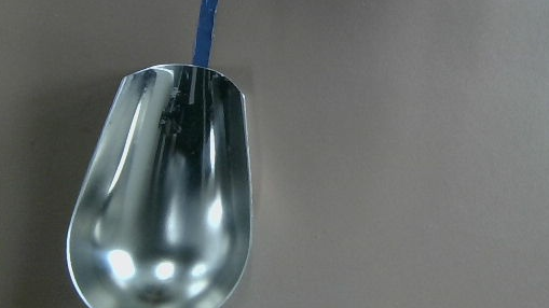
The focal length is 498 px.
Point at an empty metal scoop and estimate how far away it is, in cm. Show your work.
Location: (164, 202)
Endpoints: (84, 179), (250, 235)
Apparent size = sqrt((250 - 84)**2 + (235 - 179)**2) = 175 px
Real size ~ 9.7 cm
Distance = focal length * real size / apparent size = 498 * 9.7 / 175 = 27.6 cm
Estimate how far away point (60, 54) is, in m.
0.302
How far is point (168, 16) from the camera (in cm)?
30.6
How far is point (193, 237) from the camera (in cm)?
28.0
